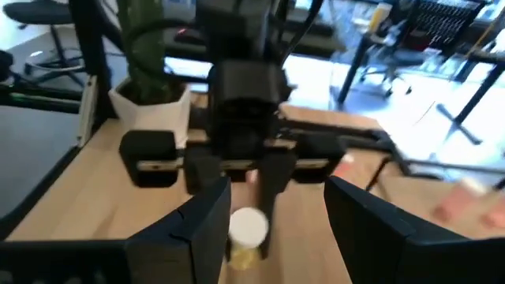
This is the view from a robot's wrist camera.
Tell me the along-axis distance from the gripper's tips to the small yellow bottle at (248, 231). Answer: 40mm
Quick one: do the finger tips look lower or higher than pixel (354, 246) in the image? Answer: higher
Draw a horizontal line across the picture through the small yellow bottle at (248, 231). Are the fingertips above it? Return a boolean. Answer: true
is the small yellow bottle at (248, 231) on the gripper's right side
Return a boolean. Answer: false
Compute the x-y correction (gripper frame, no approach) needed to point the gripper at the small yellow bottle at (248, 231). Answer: 17mm to the left, then 58mm down
